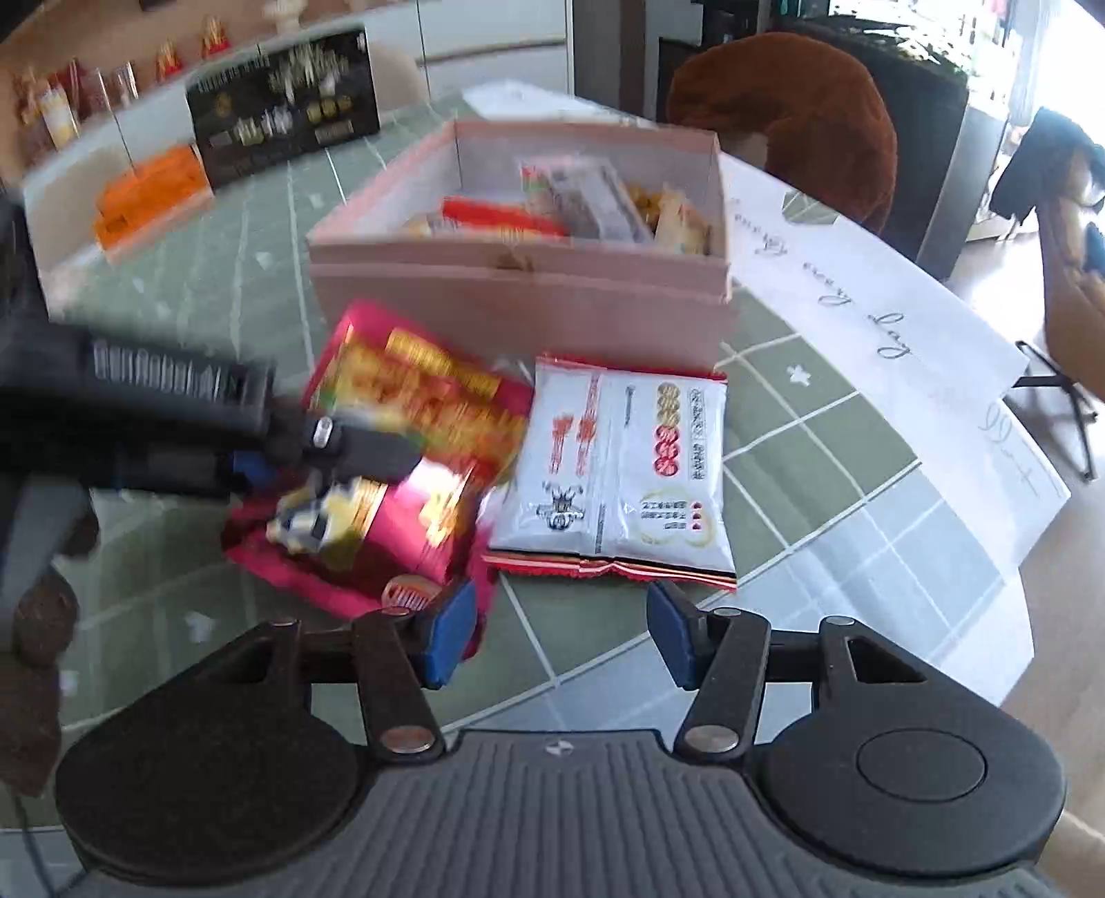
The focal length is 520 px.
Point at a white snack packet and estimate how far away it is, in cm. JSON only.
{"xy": [622, 470], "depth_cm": 19.4}
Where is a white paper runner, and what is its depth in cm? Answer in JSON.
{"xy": [885, 332], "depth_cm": 26.2}
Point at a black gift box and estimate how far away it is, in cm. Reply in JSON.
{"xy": [284, 111], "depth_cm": 45.2}
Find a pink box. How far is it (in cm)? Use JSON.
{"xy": [525, 304], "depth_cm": 22.0}
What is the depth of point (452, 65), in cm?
107.0
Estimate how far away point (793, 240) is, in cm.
31.9
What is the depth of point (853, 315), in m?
0.273
